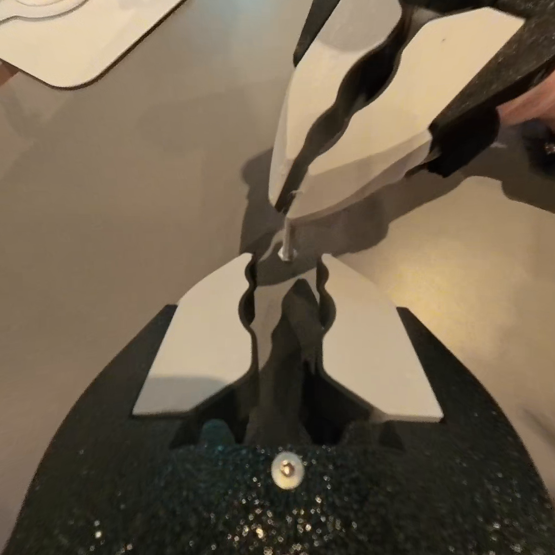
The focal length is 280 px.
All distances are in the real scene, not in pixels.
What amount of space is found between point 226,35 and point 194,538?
317mm

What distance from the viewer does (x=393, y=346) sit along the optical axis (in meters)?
0.078

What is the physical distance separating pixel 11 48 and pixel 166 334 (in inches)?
12.82

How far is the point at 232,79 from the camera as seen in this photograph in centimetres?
22.2

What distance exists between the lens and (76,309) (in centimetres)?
17.0

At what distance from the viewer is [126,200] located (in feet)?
0.631

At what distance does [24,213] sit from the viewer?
194 mm

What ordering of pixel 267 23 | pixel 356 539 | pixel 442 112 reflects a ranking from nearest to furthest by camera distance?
pixel 356 539, pixel 442 112, pixel 267 23

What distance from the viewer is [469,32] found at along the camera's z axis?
8.8 centimetres

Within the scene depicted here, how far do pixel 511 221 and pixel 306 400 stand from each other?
0.167 metres

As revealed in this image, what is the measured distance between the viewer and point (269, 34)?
236 millimetres

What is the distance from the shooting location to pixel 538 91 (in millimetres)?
127

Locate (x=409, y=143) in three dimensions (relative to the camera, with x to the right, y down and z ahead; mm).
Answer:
(44, -44, 91)

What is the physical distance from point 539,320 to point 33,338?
28.9cm

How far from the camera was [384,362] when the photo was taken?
7.4 centimetres

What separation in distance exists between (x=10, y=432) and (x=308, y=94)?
0.220 m

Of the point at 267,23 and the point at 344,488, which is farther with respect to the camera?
the point at 267,23

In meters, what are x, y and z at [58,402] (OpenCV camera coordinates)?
(-0.119, 0.068, 0.154)

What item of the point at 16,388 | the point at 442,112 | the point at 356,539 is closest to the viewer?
the point at 356,539

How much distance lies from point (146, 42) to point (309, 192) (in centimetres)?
24.9

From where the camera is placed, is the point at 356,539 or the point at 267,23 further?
the point at 267,23

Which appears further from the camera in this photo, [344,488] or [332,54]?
[332,54]

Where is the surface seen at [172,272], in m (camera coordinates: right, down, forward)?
(-0.065, -0.003, 0.174)
